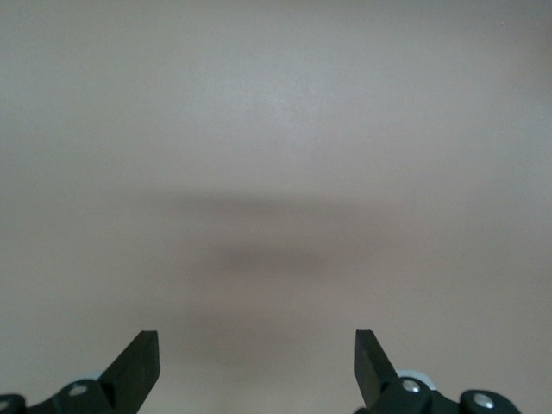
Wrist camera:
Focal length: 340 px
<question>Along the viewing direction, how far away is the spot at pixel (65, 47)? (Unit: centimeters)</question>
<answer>approximately 46.4 centimeters</answer>
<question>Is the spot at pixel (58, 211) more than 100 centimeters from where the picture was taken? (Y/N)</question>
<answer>N</answer>
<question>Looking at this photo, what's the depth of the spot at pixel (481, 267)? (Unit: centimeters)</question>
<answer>approximately 54.3 centimeters</answer>
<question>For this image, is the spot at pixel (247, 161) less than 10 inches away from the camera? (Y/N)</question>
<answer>N</answer>
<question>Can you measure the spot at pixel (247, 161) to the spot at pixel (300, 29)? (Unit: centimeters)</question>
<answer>approximately 19.8 centimeters</answer>
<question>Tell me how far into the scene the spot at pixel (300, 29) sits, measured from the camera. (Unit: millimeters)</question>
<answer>approximately 461 millimeters</answer>
